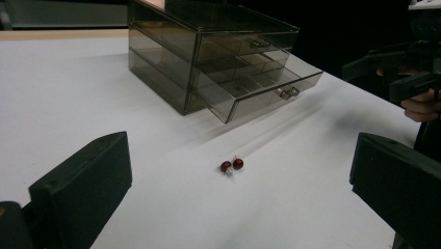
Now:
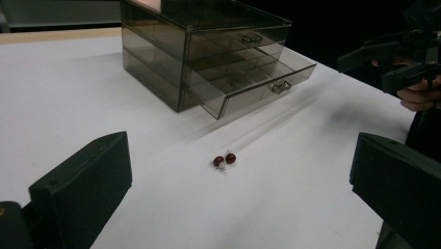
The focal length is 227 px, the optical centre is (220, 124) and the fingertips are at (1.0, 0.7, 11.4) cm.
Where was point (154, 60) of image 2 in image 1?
[161, 62]
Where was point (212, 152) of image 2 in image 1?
[219, 157]
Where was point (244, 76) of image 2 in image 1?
[252, 81]
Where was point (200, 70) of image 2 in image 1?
[208, 72]
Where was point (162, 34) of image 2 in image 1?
[171, 36]
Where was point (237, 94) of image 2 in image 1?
[247, 98]
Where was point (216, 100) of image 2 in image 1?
[225, 103]
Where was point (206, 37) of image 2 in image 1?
[214, 40]
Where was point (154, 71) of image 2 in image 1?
[161, 72]
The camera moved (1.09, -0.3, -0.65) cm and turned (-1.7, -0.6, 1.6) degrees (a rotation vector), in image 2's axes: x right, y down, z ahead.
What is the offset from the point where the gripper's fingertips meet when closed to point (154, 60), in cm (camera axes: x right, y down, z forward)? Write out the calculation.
In image 1: (161, 62)
Lens distortion: small
Without the rotation = (161, 62) rotated by (1.7, 0.6, -1.6) degrees = (161, 57)
Disparity in x = 161 - 154 = 7 px, too small to triangulate
Depth: about 28.2 cm
Right of the camera = (x - centre x) * depth / focal length = (154 - 220) * 28.2 / 227 = -8.2 cm
Down from the camera = (y - centre y) * depth / focal length = (60 - 124) * 28.2 / 227 = -8.0 cm
Offset = (right, down, depth) - fingertips = (-8.2, -8.0, 28.2) - (1.0, 0.7, 11.4) = (-9.2, -8.7, 16.8) cm
Between the fingers? no
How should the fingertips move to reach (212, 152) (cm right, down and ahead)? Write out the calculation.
In image 1: (219, 157)
Lens distortion: small
Without the rotation = (219, 157) rotated by (1.7, 0.6, -1.6) degrees = (222, 150)
Disparity in x = 222 - 212 = 10 px
Pixels from centre = 222 - 220 = 2 px
Depth = (focal length * move right - pixels from centre * move ahead) / disparity = (227 * 1.09 - 2 * (-0.65)) / 10 = (247.43 - (-1.3)) / 10 = 248.73 / 10 = 24.9 cm
Right of the camera = (x - centre x) * depth / focal length = (212 - 220) * 24.9 / 227 = -0.9 cm
Down from the camera = (y - centre y) * depth / focal length = (152 - 124) * 24.9 / 227 = 3.1 cm
Offset = (right, down, depth) - fingertips = (-0.9, 3.1, 24.9) - (1.0, 0.7, 11.4) = (-1.9, 2.4, 13.5) cm
Between the fingers? no
